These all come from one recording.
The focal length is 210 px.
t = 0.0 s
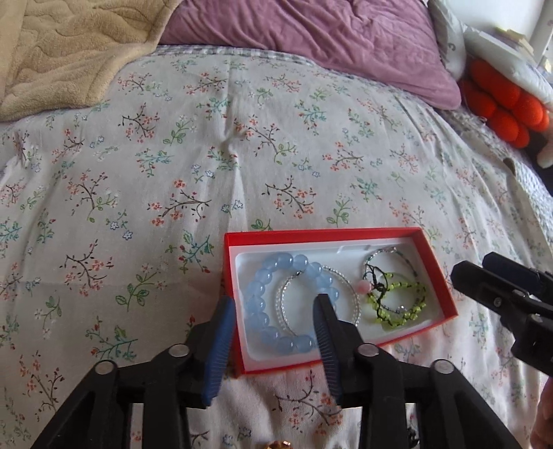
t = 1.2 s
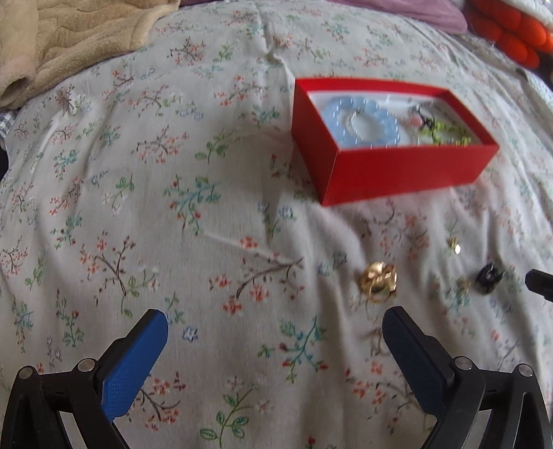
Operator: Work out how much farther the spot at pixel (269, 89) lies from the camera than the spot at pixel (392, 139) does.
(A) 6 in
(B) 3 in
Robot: B
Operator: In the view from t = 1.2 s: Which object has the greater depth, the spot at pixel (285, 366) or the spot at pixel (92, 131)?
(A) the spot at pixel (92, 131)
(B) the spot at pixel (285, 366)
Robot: A
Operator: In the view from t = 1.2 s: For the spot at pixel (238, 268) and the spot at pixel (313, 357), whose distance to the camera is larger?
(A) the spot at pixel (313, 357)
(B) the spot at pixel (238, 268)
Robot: B
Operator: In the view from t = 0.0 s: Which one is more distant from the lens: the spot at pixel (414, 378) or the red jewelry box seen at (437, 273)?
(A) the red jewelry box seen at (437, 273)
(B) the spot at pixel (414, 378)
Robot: A
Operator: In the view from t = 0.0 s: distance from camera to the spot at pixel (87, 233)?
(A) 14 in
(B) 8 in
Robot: B
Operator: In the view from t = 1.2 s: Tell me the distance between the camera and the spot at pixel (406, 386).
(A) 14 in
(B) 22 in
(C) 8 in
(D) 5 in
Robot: D
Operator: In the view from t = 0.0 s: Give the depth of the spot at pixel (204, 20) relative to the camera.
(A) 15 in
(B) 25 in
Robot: A
